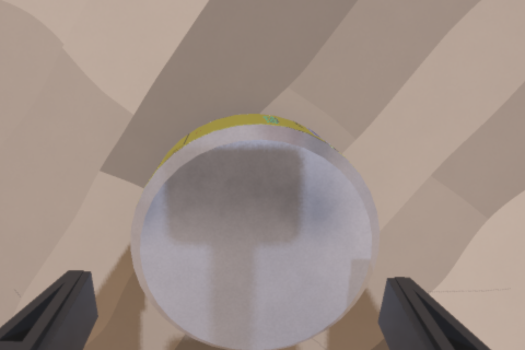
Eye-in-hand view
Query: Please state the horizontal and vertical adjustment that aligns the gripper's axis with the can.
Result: right by 0.2 inches and up by 0.1 inches
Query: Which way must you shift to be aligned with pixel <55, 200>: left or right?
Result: left
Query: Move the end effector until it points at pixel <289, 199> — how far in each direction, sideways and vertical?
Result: right by 0.6 inches and up by 0.5 inches
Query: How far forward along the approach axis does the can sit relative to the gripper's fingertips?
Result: 1.2 inches
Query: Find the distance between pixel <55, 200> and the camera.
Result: 6.5 inches
